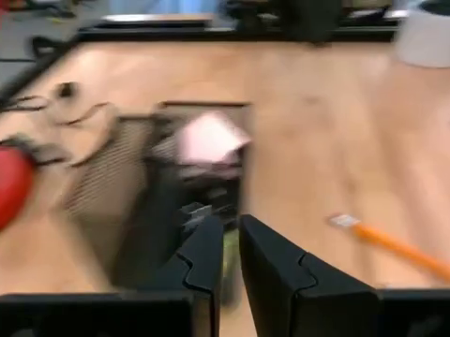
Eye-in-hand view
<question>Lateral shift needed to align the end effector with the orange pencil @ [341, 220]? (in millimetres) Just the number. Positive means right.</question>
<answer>121</answer>
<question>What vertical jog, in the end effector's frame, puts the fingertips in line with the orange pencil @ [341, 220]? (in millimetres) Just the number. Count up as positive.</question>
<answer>-83</answer>
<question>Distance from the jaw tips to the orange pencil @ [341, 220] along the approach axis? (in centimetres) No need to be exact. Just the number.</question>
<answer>15</answer>
